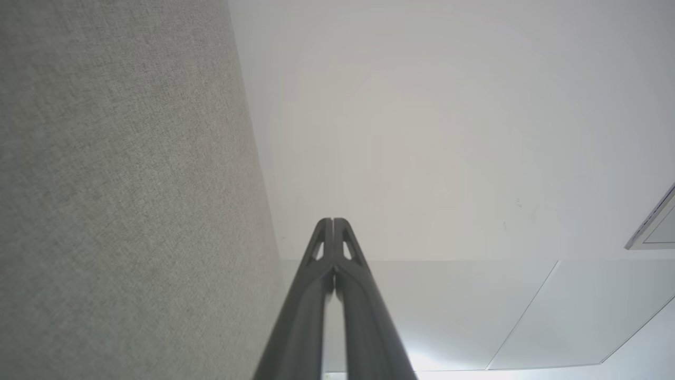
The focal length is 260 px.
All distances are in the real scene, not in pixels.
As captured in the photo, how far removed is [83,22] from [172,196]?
0.388 ft

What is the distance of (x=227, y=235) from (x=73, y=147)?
17.8 centimetres

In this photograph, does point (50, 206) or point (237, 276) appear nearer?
point (50, 206)

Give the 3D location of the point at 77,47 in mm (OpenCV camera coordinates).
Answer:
(-132, -69, 125)

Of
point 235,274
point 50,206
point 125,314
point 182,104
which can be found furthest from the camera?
point 235,274

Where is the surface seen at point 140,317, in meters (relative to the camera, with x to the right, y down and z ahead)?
(-0.130, 0.090, 0.168)

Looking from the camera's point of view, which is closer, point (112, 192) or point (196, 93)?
point (112, 192)

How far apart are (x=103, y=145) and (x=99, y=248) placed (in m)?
0.058

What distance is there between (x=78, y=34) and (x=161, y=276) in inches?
6.18

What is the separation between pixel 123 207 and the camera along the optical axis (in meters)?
0.155

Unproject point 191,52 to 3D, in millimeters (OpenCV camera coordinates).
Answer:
(-128, -116, 227)

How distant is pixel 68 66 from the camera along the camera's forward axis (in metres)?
0.122

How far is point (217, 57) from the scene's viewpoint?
0.913 feet

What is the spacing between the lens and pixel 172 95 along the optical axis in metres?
0.199

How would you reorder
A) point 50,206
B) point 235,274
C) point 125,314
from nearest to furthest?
point 50,206 < point 125,314 < point 235,274

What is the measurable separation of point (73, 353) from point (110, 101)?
0.138m

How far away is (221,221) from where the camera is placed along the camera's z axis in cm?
27.2

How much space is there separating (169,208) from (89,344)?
0.093 metres

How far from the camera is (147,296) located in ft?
0.572

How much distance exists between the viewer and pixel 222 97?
0.937 ft

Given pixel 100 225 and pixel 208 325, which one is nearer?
pixel 100 225

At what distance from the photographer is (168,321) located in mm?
193

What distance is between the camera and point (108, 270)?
0.479ft
